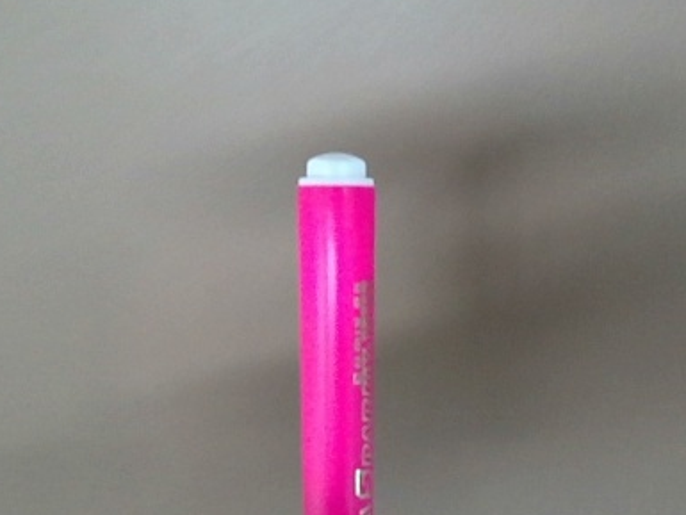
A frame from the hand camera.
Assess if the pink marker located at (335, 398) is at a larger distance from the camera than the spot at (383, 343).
No.
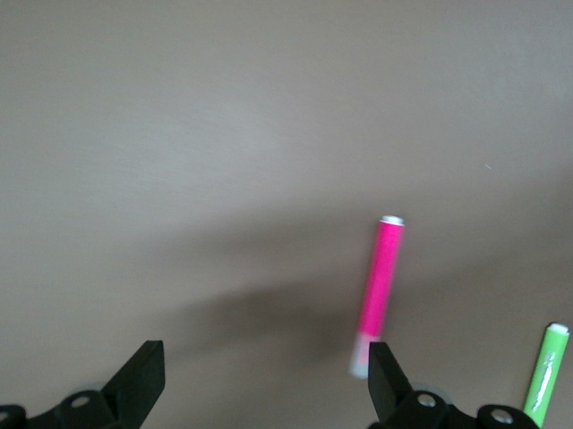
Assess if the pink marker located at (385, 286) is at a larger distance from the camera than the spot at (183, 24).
Yes.
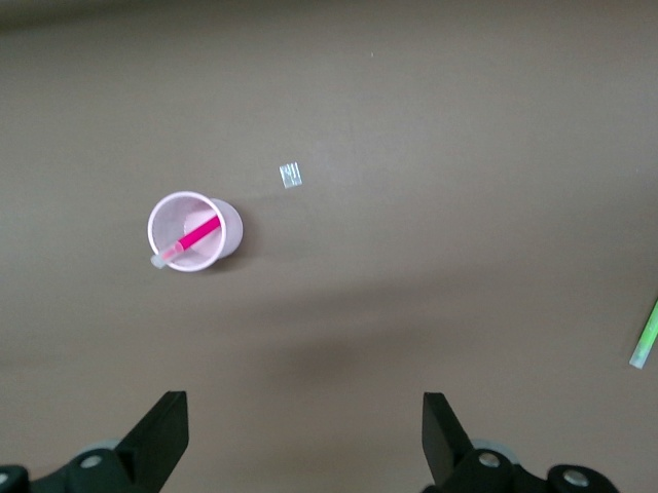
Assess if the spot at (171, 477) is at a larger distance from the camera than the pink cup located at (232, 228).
Yes.
